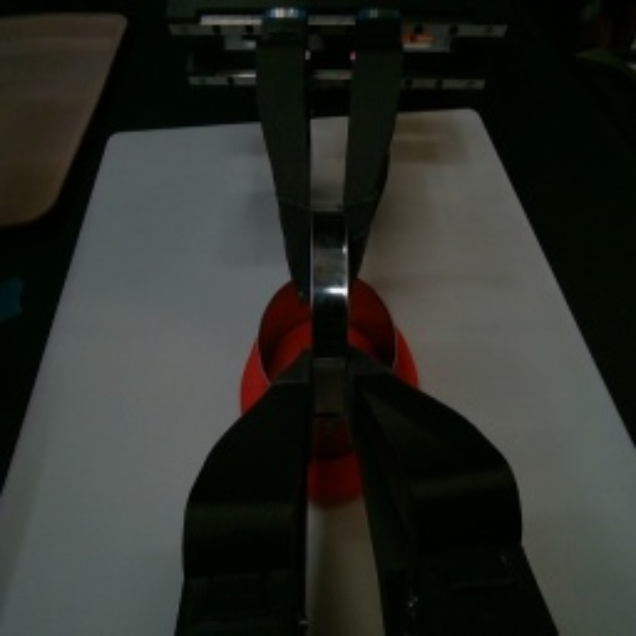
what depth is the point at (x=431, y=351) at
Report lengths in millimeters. about 176 mm
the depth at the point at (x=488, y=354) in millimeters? about 174 mm
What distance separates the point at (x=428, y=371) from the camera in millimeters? about 171 mm
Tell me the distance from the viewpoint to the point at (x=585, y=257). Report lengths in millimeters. about 203 mm
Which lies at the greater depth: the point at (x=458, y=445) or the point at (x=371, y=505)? the point at (x=371, y=505)
